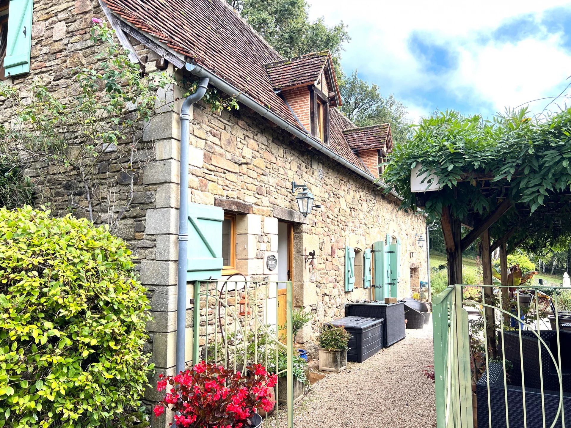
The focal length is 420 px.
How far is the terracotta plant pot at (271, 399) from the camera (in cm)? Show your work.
Edges: (273, 387), (259, 415)
Actual size ≈ 34.1 cm
Size in the image = √((273 - 259)² + (415 - 387)²) = 31 px
Distance from the camera = focal length × actual size / size in the image = 420 × 34.1 / 31 = 462.0 cm
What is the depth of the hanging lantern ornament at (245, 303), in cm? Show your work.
Edges: (244, 293), (244, 316)
Actual size ≈ 28.6 cm
Size in the image = 316 - 293 = 23 px
Distance from the camera = focal length × actual size / size in the image = 420 × 28.6 / 23 = 522.3 cm
